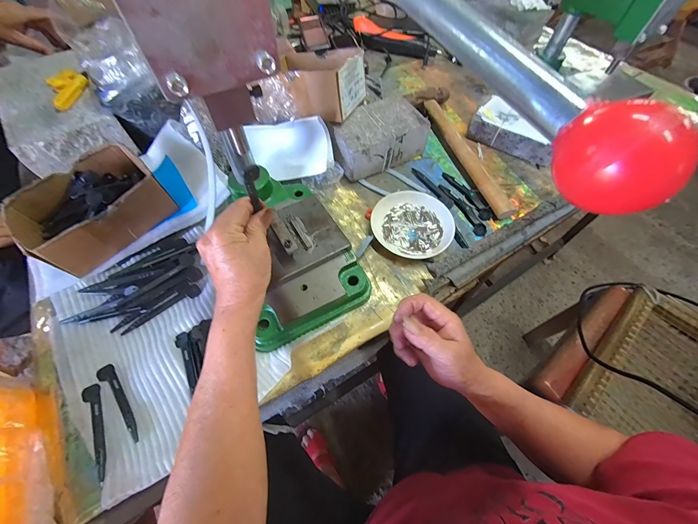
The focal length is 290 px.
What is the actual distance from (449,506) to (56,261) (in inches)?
20.02

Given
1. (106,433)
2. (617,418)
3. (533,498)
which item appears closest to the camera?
(533,498)

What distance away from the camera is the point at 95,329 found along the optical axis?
0.356m

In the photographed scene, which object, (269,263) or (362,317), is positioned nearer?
(269,263)

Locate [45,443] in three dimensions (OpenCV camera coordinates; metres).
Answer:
(-0.323, 0.194, 0.314)

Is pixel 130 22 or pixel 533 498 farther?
pixel 533 498

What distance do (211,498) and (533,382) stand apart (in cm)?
49.1

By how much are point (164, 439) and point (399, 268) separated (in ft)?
1.072

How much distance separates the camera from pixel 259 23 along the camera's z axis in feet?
0.571

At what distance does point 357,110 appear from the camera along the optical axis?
1.609 feet

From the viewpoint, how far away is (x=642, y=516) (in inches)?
7.48

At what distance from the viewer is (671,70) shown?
5.319ft

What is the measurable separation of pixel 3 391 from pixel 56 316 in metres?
0.092

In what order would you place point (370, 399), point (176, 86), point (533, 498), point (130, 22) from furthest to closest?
point (370, 399) → point (533, 498) → point (176, 86) → point (130, 22)

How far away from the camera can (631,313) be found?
1.644 ft

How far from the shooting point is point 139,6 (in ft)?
0.479

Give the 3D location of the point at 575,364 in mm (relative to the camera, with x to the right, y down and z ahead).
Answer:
(372, 168, 484)

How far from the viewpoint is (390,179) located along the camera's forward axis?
501 millimetres

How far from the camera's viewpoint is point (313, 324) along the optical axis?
36.0 cm

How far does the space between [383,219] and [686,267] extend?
1160mm

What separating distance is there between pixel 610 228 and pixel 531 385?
945mm

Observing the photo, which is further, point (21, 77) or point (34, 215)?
point (21, 77)

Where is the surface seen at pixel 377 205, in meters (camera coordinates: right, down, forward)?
(0.044, -0.087, 0.453)
